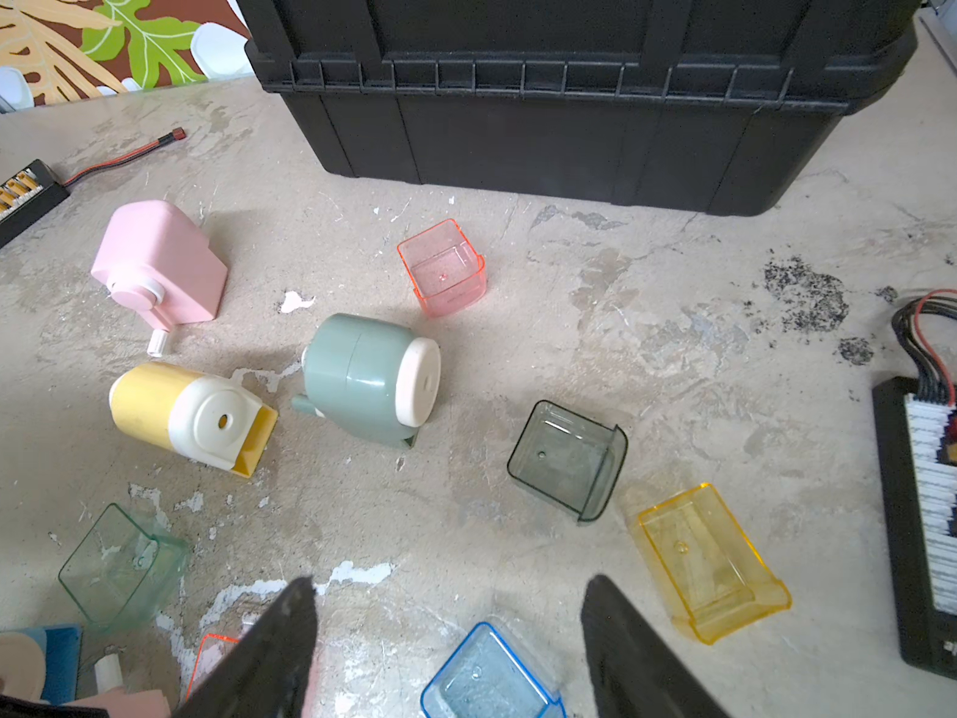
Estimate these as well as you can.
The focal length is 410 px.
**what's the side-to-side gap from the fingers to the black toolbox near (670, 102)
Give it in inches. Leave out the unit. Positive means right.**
5.1

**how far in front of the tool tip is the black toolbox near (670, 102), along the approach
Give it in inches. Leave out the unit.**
8.6

